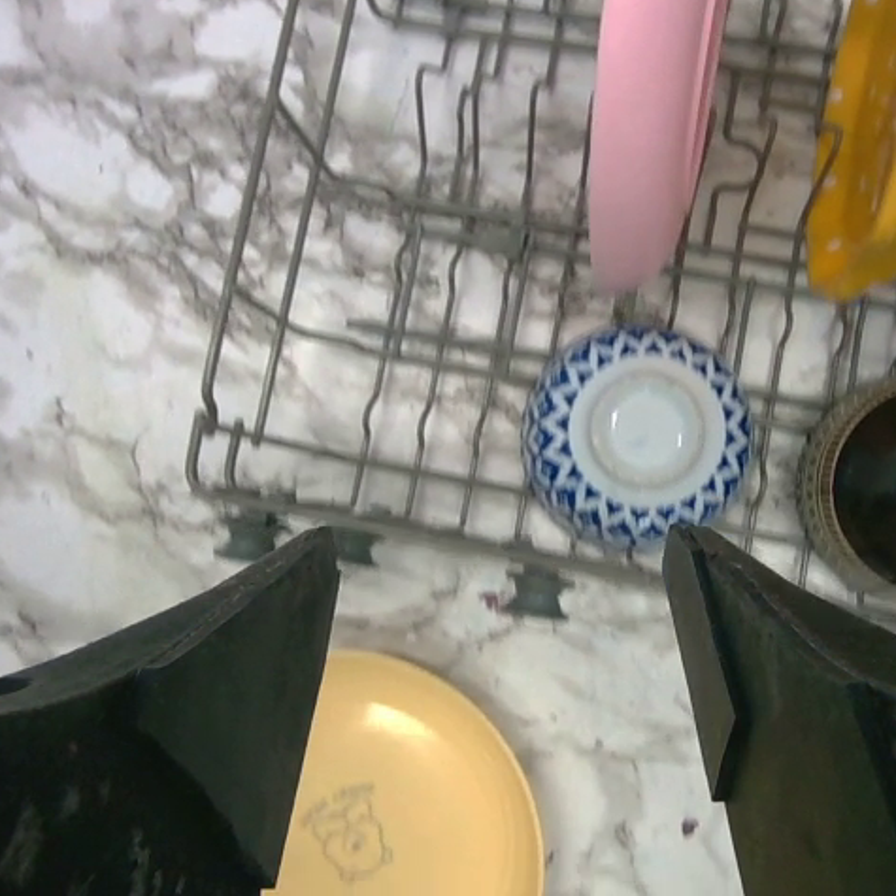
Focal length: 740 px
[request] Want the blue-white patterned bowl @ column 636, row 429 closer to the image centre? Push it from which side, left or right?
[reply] right
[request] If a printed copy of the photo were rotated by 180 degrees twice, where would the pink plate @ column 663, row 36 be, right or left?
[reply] right
